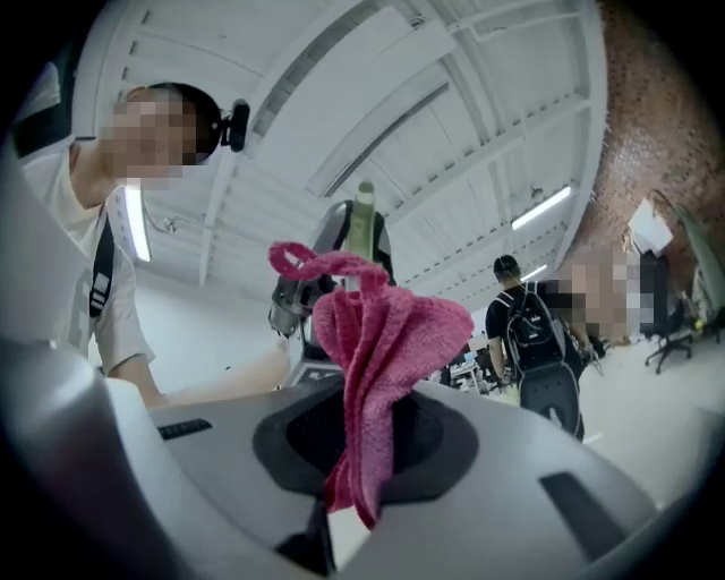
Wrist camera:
(1) Tell me if the cloth located at 381,340 is nearer to the camera than 0.03 m.
Solution: No.
(2) the spot at 265,295 further from lens than the spot at 432,185
Solution: Yes.
(3) What distance separates the spot at 337,197 from the camera, in meters? Round it. Number only.
Solution: 1.8
